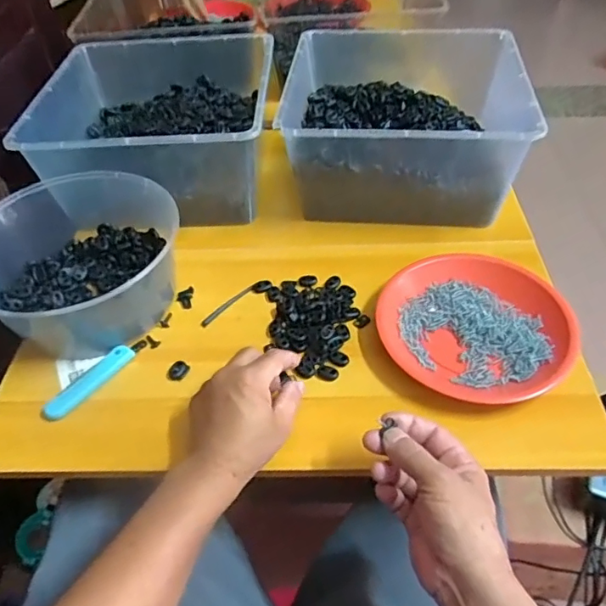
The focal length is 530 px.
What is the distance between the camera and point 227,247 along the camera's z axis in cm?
65.7

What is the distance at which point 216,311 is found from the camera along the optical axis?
0.603m

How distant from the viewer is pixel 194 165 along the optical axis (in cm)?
67.0

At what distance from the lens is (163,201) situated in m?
0.609

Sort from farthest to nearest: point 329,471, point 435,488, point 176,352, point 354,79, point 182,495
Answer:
point 354,79, point 176,352, point 329,471, point 182,495, point 435,488

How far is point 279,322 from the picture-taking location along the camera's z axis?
0.577m

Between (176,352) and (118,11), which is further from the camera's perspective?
(118,11)

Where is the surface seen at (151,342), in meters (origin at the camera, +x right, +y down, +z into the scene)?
(-0.165, 0.043, 0.574)

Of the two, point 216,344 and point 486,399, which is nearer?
point 486,399

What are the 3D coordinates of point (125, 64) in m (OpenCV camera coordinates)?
(-0.278, -0.374, 0.823)

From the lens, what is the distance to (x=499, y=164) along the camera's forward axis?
612 millimetres

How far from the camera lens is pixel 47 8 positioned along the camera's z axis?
2.638ft

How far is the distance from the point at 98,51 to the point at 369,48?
45.4cm

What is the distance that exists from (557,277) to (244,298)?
1.891 m

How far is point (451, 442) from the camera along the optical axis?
41.8 cm

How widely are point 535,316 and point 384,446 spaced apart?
0.254 m

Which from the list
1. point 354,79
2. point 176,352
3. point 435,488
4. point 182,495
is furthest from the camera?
point 354,79

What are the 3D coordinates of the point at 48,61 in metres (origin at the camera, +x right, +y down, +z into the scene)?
(-0.390, -0.370, 0.806)

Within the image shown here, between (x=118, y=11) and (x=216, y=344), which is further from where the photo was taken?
(x=118, y=11)

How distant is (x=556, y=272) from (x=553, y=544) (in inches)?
66.11

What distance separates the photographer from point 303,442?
19.04 inches

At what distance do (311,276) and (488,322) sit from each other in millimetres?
203

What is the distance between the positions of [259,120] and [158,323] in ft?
0.849
